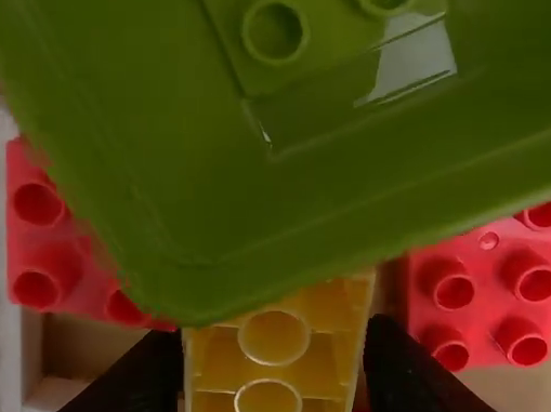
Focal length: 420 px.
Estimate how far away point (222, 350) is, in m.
0.075
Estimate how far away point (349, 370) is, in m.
0.073
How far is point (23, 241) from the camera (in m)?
0.077
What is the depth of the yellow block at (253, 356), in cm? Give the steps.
Actual size ≈ 3.0 cm
Edges: (185, 356), (359, 356)
Size in the image = 359 − 185 = 174 px
Depth = focal length × actual size ÷ size in the image = 420 × 3.0 ÷ 174 = 7.2 cm
